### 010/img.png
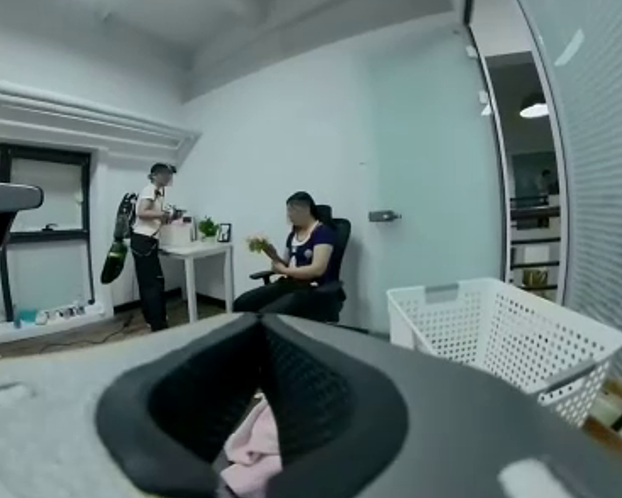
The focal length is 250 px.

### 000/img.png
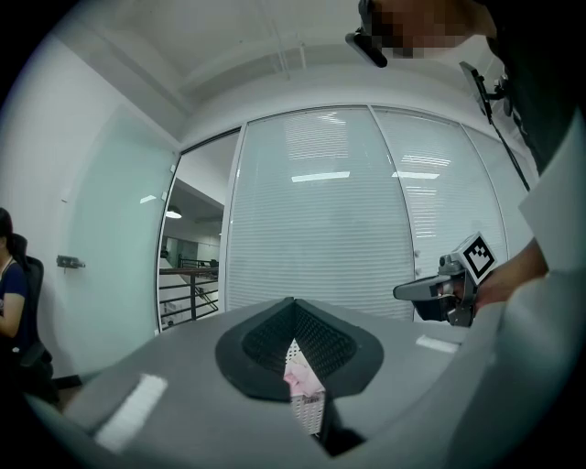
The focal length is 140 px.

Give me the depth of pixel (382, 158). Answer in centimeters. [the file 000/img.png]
That's 76 centimeters.
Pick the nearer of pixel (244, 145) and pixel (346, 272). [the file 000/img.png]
That would be pixel (346, 272).
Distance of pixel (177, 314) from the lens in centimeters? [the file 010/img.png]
Roughly 263 centimeters from the viewpoint.
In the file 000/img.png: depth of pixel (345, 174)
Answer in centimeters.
It's 79 centimeters away.
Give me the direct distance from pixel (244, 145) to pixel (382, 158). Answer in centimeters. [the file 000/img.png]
Estimated: 107 centimeters.
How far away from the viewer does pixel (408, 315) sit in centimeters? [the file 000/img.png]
That's 55 centimeters.
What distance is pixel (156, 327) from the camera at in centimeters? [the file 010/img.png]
Approximately 209 centimeters.
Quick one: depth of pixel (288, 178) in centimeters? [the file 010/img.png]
224 centimeters.
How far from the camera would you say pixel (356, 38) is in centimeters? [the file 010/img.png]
Roughly 170 centimeters from the viewpoint.
